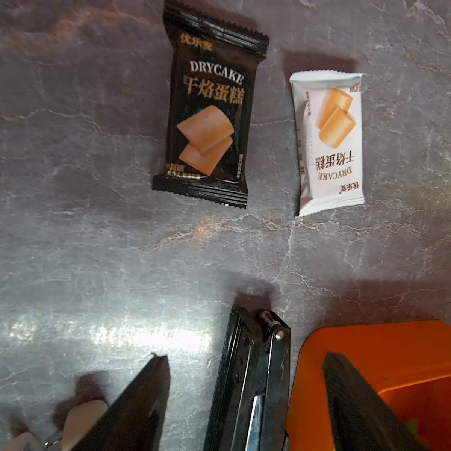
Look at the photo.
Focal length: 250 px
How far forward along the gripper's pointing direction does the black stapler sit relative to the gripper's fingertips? 3.7 centimetres
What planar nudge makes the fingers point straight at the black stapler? Right 0.3 centimetres / down 7.3 centimetres
